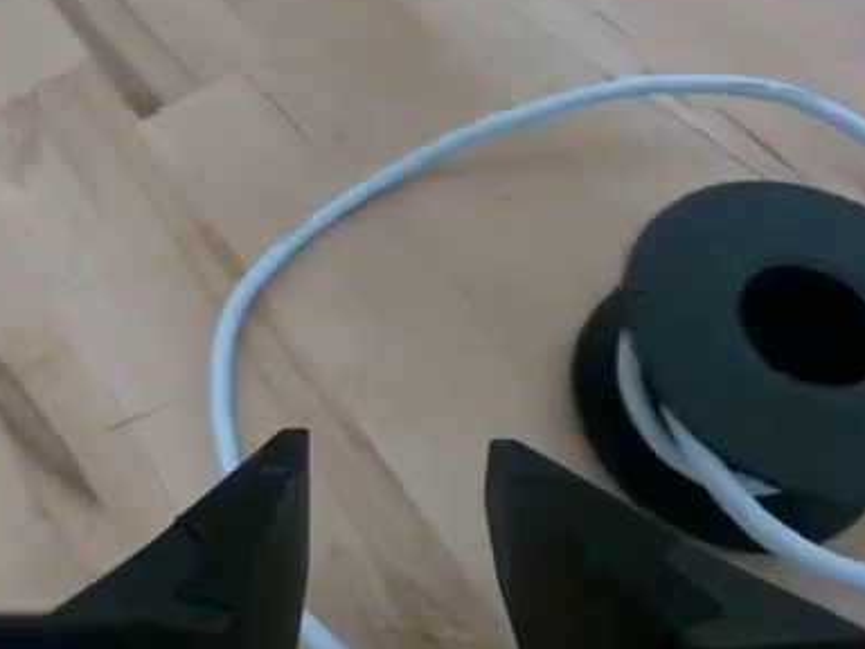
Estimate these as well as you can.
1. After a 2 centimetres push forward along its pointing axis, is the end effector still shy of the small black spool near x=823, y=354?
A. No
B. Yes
B.
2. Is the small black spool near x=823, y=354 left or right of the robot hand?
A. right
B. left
A.
